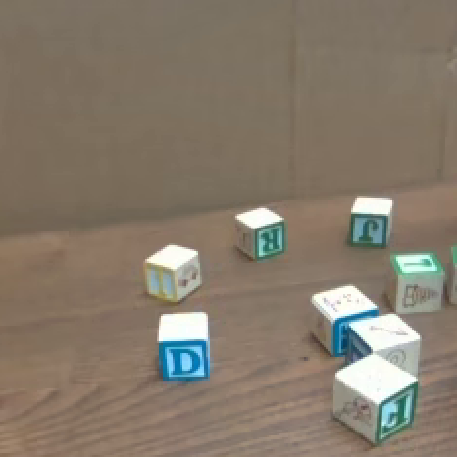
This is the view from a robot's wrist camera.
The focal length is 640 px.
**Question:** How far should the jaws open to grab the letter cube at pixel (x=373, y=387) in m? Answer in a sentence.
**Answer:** It measures about 0.047 meters.

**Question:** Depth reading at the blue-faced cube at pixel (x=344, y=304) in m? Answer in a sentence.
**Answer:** It's 0.394 meters away.

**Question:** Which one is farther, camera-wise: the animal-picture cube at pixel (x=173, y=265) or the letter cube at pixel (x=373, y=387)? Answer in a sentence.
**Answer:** The animal-picture cube is the farther one.

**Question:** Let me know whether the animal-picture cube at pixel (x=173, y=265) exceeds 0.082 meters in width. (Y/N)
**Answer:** N

